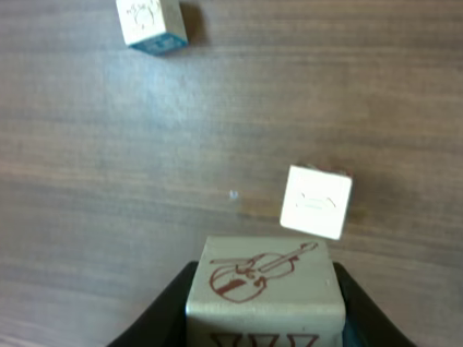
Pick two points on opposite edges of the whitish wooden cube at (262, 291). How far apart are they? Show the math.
Real size ≈ 3.2 cm
Endpoints: (190, 291), (340, 291)
Apparent size = 340 − 190 = 150 px
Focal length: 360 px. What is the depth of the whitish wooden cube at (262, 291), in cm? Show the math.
Depth = focal length × real size ÷ apparent size = 360 × 3.2 ÷ 150 = 7.7 cm
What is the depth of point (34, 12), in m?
0.27
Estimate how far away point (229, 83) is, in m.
0.24
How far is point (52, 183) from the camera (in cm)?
27.4
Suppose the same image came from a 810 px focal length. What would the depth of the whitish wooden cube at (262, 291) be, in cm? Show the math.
Depth = focal length × real size ÷ apparent size = 810 × 3.2 ÷ 150 = 17.3 cm
